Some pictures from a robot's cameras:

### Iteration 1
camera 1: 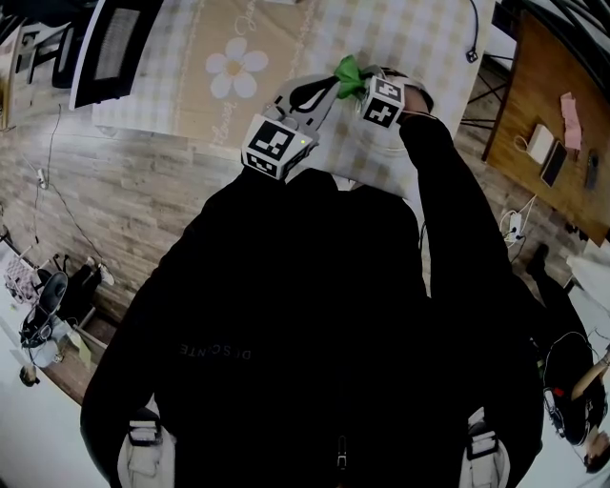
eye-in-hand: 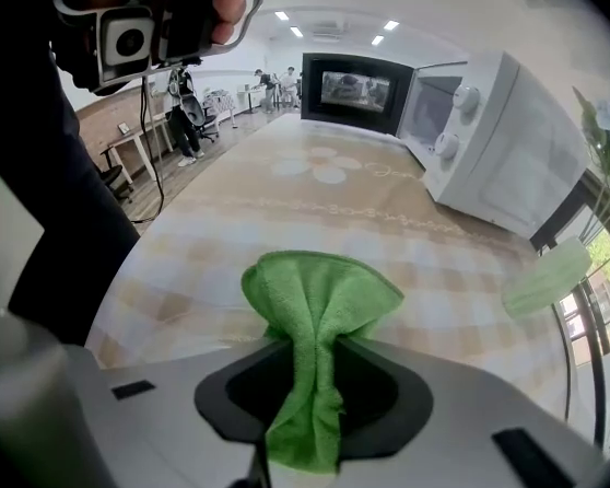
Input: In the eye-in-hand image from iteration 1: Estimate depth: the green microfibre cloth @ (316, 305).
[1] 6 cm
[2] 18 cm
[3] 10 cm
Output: [3]
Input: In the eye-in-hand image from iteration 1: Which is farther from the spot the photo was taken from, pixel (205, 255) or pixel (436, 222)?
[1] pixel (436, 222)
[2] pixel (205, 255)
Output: [1]

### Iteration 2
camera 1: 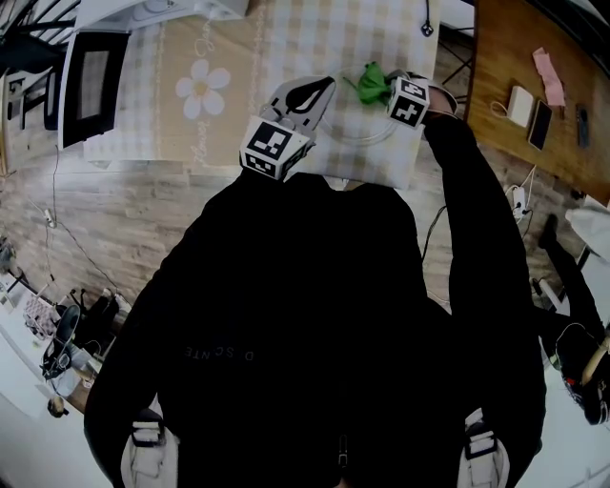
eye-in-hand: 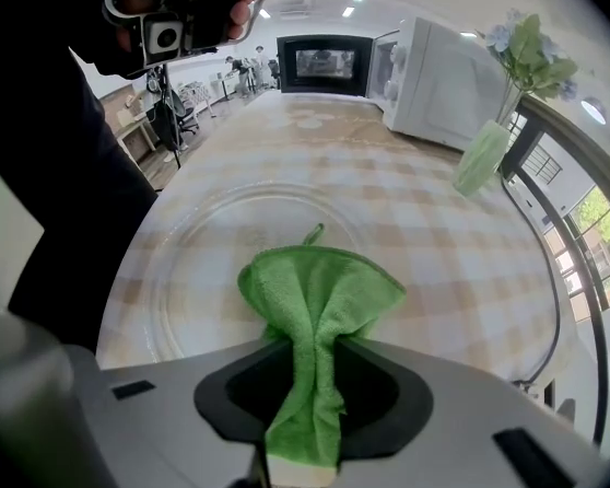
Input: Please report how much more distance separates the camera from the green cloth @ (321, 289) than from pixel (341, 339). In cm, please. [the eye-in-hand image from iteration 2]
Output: 2 cm.
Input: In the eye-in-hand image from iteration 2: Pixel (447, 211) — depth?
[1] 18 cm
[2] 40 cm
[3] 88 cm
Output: [1]
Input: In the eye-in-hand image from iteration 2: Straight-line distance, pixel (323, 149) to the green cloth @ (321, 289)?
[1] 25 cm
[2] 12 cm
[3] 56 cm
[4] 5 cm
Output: [1]
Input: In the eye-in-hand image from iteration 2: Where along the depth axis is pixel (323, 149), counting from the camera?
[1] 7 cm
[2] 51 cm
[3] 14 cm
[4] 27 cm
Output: [4]
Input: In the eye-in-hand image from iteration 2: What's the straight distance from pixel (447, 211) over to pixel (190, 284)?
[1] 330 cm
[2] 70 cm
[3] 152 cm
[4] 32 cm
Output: [4]
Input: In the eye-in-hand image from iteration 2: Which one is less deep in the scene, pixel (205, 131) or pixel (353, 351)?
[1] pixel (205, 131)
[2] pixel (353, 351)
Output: [2]
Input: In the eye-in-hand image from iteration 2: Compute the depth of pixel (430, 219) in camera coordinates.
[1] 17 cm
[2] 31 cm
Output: [1]
